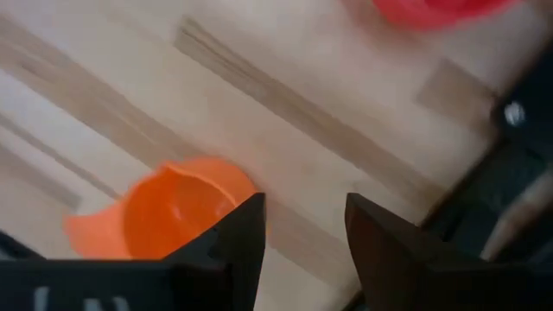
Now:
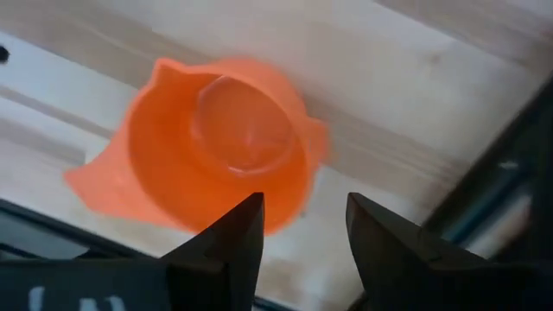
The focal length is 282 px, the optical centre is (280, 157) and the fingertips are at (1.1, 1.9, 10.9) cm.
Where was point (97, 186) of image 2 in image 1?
[88, 233]
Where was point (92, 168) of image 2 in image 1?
[90, 220]
